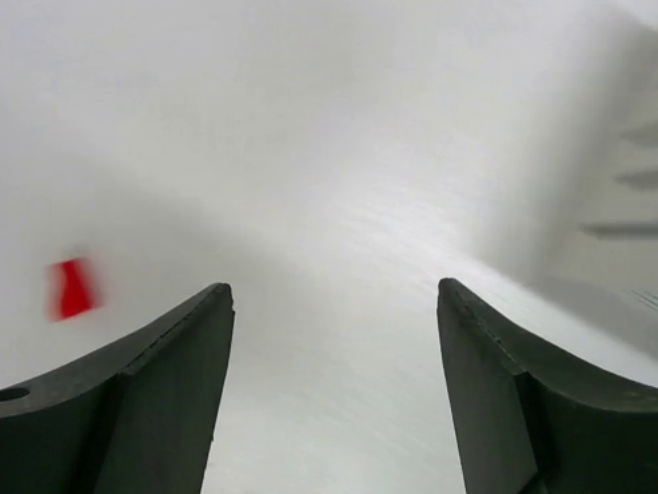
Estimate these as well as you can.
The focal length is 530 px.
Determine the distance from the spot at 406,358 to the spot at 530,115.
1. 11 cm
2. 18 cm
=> 2
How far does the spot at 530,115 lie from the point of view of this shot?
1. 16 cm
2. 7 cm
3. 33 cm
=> 3
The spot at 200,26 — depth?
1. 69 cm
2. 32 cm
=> 2
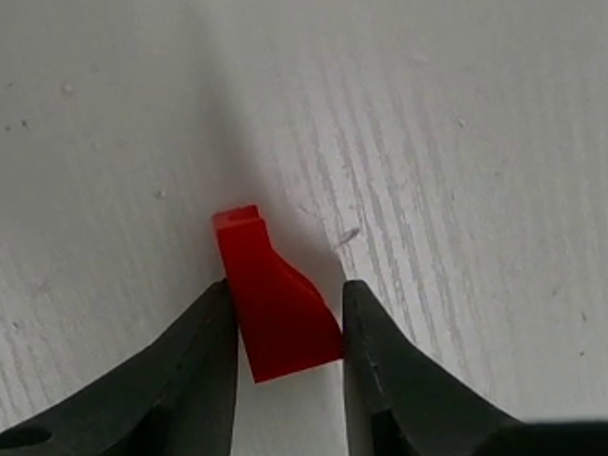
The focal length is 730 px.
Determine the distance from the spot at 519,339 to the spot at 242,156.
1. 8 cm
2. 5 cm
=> 1
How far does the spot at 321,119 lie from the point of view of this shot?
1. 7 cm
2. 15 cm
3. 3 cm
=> 2
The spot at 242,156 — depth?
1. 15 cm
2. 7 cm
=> 1
